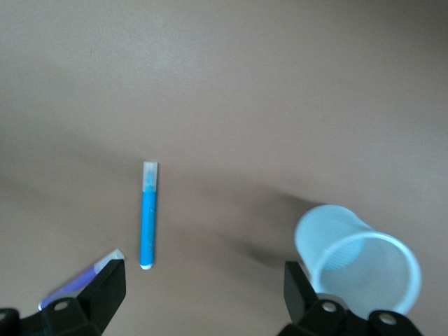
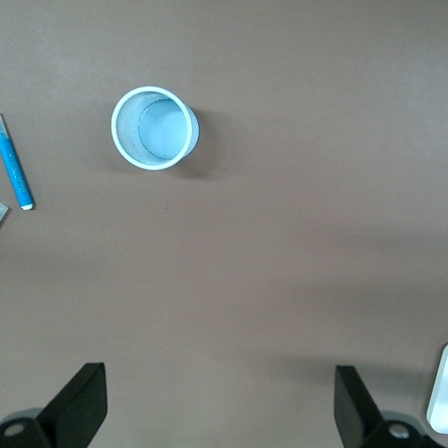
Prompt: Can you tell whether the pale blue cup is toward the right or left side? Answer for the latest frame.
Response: Left

